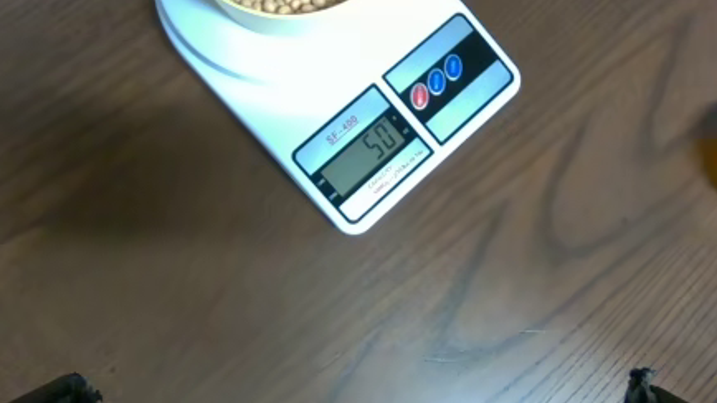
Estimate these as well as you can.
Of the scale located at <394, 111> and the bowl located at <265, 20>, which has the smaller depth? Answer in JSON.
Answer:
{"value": "bowl"}
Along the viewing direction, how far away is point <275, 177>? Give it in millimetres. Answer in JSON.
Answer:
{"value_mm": 333}
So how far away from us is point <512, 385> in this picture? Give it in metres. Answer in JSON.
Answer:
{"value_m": 0.320}
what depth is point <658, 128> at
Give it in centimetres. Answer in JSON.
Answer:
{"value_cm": 36.1}
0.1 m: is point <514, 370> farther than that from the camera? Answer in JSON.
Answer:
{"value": true}
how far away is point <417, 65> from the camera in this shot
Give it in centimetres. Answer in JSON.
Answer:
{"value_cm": 33.2}
